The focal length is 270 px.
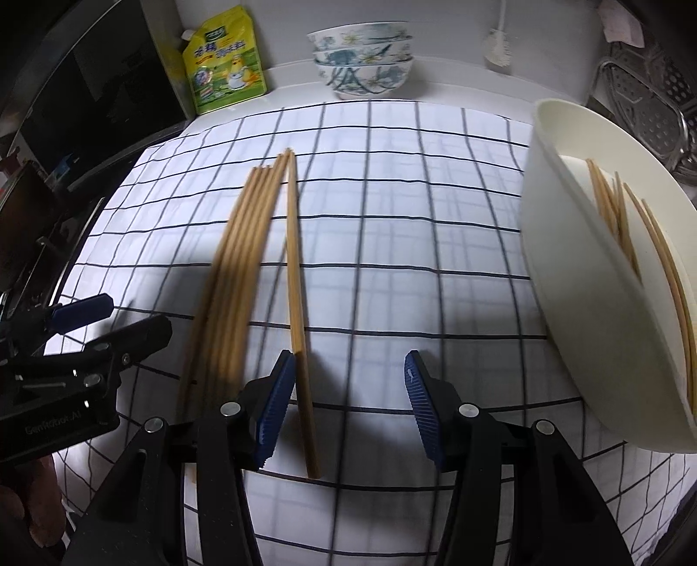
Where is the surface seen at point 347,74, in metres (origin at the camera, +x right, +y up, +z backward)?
(-0.003, 0.231, -0.207)

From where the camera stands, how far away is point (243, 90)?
29.2cm

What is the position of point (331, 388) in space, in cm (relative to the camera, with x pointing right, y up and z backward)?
(-0.9, -4.4, -12.3)

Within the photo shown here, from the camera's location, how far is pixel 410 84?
28.6 cm

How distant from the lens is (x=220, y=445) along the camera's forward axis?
0.191ft

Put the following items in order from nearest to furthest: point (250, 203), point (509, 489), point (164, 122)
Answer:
1. point (509, 489)
2. point (250, 203)
3. point (164, 122)

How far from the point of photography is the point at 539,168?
97 mm

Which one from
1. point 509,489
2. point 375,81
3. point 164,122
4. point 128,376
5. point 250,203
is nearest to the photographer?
point 509,489

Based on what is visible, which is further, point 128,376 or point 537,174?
point 128,376

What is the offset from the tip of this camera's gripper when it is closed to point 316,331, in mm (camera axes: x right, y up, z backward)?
(-19, 19, -7)

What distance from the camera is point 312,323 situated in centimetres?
13.9

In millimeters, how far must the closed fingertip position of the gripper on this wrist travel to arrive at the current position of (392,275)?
56

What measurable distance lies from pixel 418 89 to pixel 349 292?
1.057 ft

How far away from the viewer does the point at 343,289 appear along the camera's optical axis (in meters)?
0.146

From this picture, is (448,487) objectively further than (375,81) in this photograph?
No

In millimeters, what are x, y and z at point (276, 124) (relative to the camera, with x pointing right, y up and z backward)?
(-76, 177, -226)

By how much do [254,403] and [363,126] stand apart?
9.49 inches

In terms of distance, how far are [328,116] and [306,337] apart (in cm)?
21.6

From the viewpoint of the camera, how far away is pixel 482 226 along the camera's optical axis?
0.160m

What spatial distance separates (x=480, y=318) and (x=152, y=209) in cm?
29.2

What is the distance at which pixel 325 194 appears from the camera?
18.1cm

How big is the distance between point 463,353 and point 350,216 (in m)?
0.109

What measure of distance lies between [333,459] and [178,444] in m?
0.071

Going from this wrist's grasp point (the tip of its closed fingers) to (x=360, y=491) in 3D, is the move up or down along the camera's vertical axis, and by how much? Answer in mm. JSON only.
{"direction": "down", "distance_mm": 53}

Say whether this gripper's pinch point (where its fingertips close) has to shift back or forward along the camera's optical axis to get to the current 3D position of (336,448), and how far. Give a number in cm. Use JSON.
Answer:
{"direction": "back", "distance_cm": 2.0}

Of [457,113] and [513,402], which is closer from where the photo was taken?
[513,402]

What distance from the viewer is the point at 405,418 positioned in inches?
4.48
